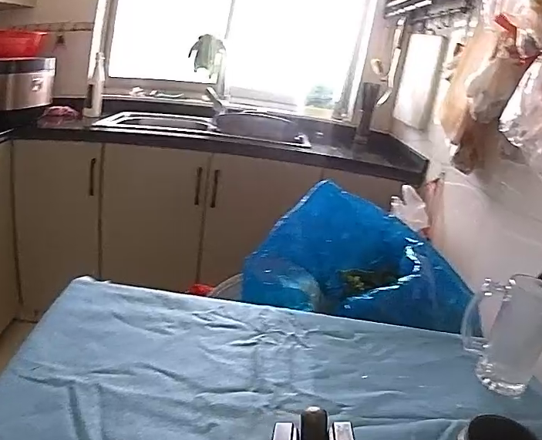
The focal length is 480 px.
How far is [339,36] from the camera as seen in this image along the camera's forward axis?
2.018 meters

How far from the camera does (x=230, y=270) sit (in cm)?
166.1

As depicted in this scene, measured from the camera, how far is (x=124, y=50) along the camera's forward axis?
205.3cm

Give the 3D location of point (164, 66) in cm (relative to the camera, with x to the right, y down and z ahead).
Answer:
(-49.3, -72.3, 208.9)

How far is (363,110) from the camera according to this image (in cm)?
195.6

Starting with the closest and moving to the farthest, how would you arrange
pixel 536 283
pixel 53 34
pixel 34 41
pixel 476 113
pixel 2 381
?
1. pixel 2 381
2. pixel 536 283
3. pixel 476 113
4. pixel 34 41
5. pixel 53 34

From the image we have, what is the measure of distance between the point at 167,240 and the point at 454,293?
1.053m

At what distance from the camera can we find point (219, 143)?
153.0cm

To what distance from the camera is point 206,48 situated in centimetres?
176.6

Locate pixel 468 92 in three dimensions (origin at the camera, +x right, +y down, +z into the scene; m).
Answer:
(0.440, -0.309, 1.000)

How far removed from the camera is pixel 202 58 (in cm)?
177.7

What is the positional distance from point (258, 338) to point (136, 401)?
0.198 meters

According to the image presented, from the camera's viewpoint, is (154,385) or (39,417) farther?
(154,385)

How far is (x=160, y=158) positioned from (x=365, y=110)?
89.5cm

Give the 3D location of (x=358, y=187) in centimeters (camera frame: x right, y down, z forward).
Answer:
(29.0, -11.3, 158.2)

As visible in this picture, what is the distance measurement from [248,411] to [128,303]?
0.252 m

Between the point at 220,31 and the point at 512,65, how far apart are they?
1.425m

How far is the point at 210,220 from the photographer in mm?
1604

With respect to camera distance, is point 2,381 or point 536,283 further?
point 536,283

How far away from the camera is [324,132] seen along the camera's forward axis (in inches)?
79.47

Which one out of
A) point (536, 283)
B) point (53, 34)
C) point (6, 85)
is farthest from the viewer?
point (53, 34)

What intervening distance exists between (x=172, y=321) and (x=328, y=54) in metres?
1.734

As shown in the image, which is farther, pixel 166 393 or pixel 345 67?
pixel 345 67
